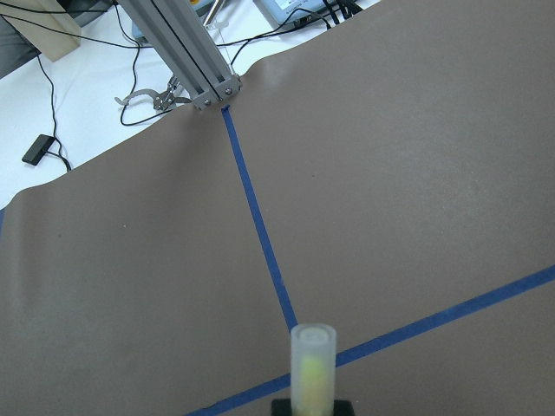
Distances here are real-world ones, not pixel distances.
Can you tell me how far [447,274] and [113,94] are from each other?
0.875 metres

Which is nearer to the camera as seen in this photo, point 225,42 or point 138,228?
point 138,228

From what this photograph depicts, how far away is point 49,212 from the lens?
607mm

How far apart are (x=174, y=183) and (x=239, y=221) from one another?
13.2 cm

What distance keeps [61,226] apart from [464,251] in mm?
530

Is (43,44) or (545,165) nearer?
(545,165)

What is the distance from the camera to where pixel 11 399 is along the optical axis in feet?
1.451

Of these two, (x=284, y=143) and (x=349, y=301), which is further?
(x=284, y=143)

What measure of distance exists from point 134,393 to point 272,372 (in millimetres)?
145

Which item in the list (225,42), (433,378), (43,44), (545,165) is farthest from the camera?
(43,44)

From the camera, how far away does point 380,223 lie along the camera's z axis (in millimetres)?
388

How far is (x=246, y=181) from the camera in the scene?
0.486 m

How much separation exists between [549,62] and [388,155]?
0.189 m

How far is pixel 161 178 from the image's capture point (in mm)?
550

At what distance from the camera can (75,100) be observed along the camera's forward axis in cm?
100.9

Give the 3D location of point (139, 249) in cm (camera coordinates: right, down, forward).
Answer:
(-17.1, 5.3, 49.5)

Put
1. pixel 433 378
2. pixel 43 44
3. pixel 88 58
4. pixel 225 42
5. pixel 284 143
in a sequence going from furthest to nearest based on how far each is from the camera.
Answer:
1. pixel 88 58
2. pixel 43 44
3. pixel 225 42
4. pixel 284 143
5. pixel 433 378

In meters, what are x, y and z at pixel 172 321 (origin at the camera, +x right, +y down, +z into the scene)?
(-0.110, 0.120, 0.419)

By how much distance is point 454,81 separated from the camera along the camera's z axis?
446 mm

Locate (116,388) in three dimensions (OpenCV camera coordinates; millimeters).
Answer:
(-161, 183, 400)

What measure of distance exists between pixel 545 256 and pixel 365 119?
235 mm

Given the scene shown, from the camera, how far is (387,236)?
1.239 feet

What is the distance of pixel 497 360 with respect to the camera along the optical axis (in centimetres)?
29.1
